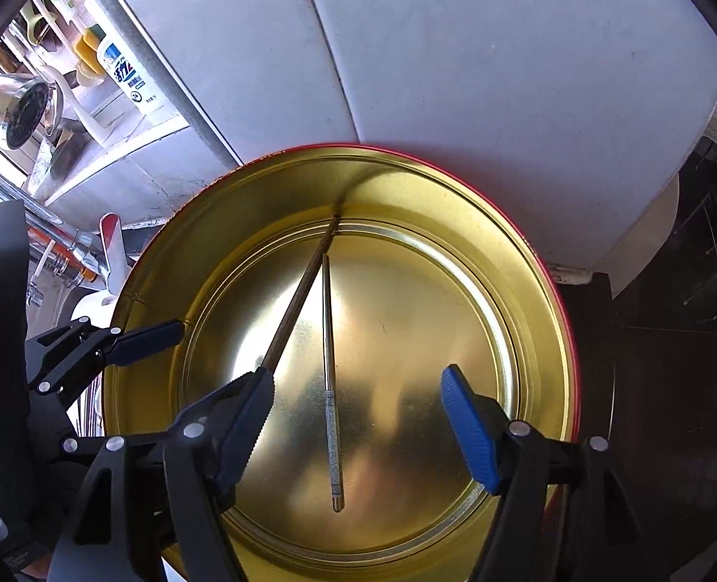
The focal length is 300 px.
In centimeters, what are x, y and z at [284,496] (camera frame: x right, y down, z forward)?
(-5.1, 14.1, 16.1)

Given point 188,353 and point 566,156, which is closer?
point 566,156

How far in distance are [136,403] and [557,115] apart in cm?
31.5

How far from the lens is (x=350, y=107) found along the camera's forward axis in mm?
127

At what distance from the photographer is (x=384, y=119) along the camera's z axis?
0.432 feet

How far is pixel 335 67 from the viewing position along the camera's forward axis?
0.105 meters

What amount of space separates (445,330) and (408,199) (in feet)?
0.284

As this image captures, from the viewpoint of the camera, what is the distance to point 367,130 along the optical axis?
14.0cm

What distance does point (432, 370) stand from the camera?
0.568 feet

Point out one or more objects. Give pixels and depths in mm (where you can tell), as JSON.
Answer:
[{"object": "tin", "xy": [449, 180], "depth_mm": 131}, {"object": "metal chopstick", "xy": [330, 383], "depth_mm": 185}, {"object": "steel kettle", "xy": [30, 110]}, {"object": "wooden chopstick", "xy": [299, 292], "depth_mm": 211}]

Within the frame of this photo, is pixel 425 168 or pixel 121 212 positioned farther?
pixel 121 212

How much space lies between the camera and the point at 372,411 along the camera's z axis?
0.567 ft

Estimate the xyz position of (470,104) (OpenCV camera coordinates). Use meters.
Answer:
(0.052, -0.087, 0.110)

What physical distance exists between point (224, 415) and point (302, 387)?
0.116 metres

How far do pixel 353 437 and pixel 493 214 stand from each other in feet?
0.495

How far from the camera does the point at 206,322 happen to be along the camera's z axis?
22.9 cm

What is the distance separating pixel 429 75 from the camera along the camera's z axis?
0.100 meters

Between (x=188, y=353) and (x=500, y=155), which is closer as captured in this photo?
(x=500, y=155)
